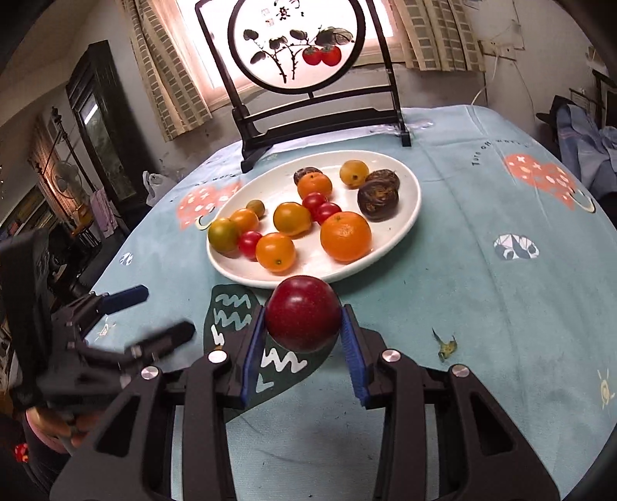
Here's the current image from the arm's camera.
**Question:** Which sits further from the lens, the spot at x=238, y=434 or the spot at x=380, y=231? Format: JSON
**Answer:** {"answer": "spot at x=380, y=231"}

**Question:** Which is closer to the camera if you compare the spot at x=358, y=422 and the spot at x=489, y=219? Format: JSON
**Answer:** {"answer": "spot at x=358, y=422"}

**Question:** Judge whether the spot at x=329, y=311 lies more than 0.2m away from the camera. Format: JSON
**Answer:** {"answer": false}

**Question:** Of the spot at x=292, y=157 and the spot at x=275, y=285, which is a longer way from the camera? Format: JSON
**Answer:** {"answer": "spot at x=292, y=157"}

